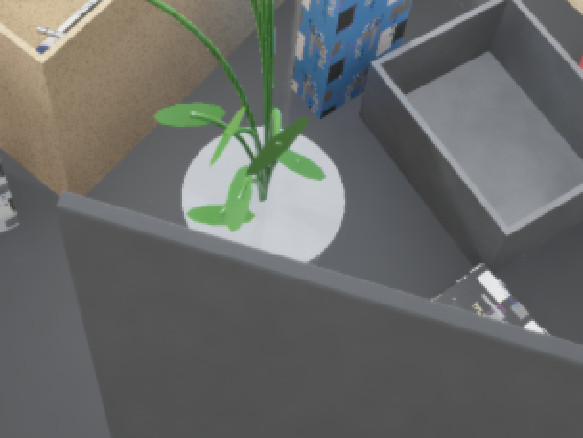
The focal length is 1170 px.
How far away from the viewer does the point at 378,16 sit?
929 mm

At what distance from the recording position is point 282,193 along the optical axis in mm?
867

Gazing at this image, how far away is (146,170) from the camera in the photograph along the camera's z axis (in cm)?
98.9

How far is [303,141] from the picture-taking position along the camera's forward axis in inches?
34.94

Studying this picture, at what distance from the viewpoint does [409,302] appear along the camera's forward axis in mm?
426

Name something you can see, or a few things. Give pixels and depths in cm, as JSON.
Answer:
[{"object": "bin", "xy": [499, 131], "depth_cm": 102.5}, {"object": "box", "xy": [353, 12], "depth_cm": 89.4}]

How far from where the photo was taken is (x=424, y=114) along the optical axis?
1.028 m

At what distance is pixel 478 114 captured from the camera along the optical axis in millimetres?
1031
